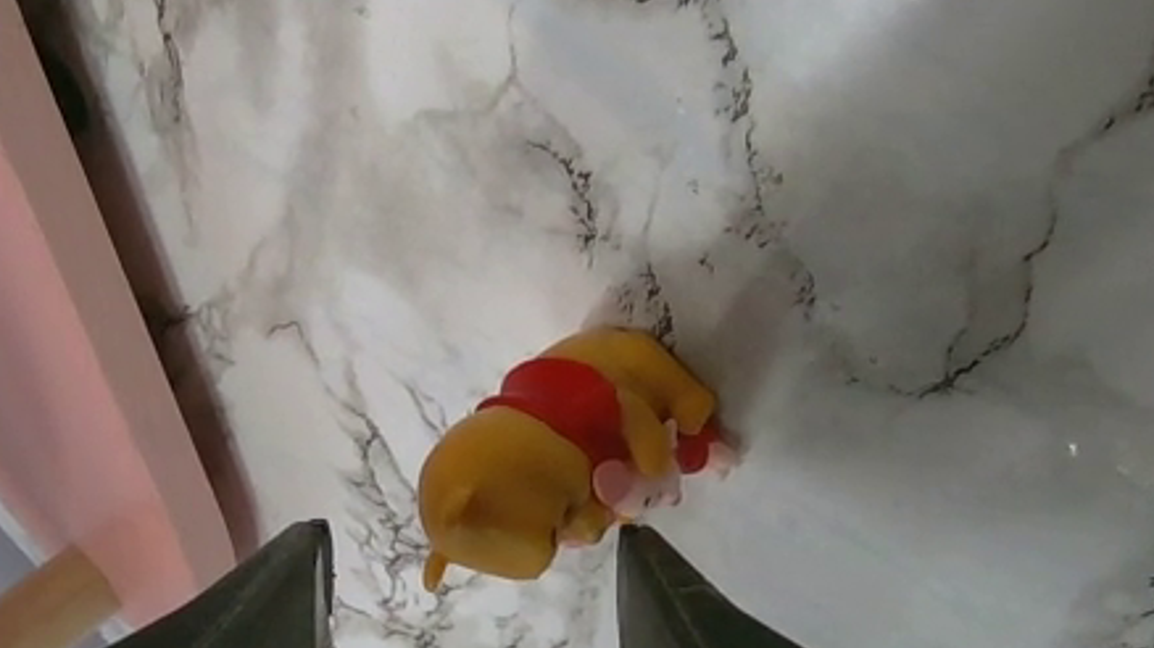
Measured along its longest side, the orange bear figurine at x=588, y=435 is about 2 inches.
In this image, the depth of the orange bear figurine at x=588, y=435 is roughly 6 inches.
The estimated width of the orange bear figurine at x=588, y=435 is 1 inch.
